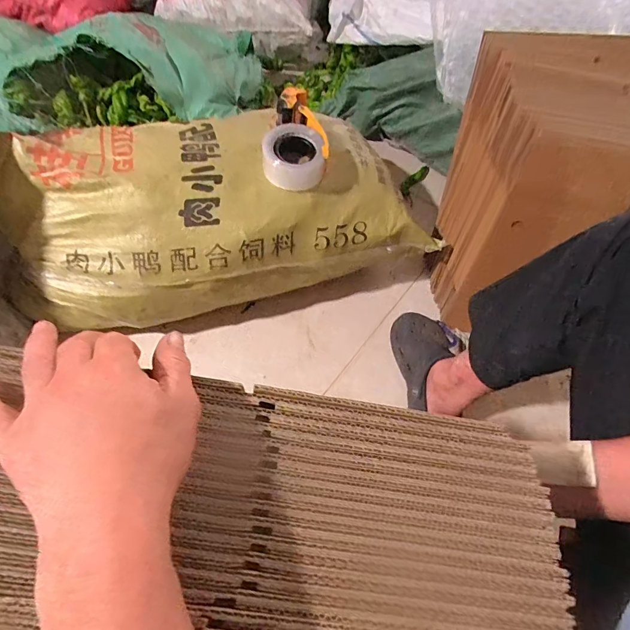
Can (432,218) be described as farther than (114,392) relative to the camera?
Yes

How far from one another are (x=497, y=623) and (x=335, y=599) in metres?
0.091

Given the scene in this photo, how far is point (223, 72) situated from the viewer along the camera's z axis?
950mm

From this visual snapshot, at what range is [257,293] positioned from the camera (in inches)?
31.19

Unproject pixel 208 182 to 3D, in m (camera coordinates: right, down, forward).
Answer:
(-0.183, -0.228, 0.694)

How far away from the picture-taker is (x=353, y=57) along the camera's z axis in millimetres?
1131

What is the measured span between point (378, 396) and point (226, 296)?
371mm

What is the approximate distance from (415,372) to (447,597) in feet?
1.796

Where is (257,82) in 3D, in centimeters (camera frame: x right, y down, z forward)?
(-14.0, -57.0, 99.3)

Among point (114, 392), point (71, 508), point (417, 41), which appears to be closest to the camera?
point (71, 508)

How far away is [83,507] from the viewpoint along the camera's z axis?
17.9cm

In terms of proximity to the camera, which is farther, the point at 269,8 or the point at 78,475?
the point at 269,8

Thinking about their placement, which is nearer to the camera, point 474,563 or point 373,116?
point 474,563

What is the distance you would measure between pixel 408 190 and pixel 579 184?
1.650 feet

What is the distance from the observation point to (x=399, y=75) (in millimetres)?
1019

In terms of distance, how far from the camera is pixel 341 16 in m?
1.067

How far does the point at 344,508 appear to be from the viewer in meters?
0.246

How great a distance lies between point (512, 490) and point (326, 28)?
143.3 cm

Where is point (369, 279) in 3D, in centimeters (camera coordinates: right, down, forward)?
(12.9, -8.5, 96.6)

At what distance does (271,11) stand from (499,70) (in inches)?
27.69

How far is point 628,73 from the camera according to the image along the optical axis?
65.2cm

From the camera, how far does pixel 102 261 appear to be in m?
0.674

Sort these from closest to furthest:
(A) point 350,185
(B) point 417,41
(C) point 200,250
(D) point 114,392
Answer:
(D) point 114,392
(C) point 200,250
(A) point 350,185
(B) point 417,41
